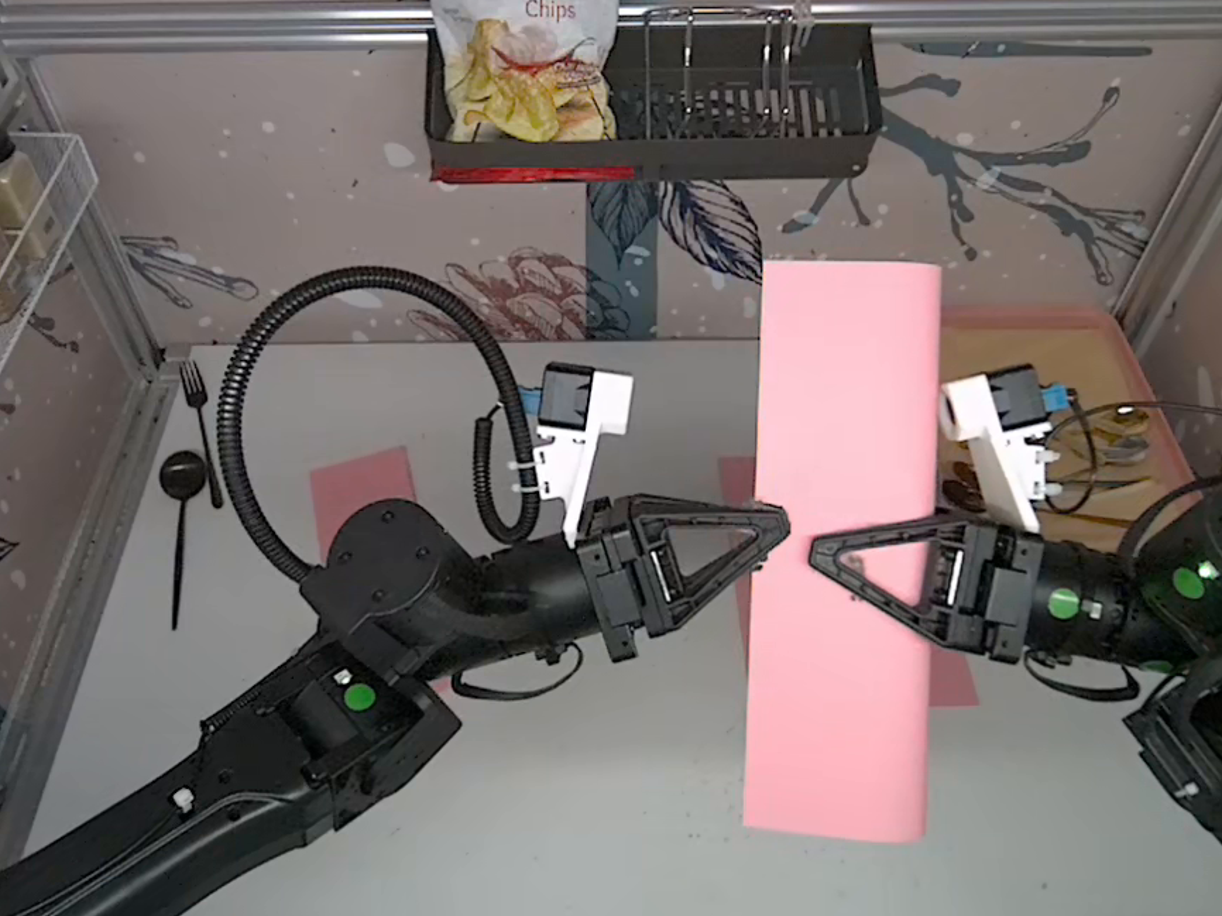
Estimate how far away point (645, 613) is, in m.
0.519
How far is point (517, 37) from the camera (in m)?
0.853
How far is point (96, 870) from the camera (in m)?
0.439
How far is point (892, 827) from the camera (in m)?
0.539
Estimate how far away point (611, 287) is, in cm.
123.0
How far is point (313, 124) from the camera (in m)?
1.073
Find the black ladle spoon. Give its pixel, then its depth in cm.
(184, 474), 110.2 cm
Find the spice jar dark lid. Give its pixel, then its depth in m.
(3, 179), 0.816 m
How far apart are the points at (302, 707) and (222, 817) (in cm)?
6.7
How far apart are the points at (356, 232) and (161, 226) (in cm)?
21.4
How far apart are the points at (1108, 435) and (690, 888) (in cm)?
67.6
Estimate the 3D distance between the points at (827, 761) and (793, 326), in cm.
22.9
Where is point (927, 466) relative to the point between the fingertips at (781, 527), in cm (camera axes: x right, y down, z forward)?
7.4, -3.2, -0.5
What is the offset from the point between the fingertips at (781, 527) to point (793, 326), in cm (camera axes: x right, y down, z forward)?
0.7, -10.4, 0.2
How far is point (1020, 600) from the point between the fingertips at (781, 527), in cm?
11.9
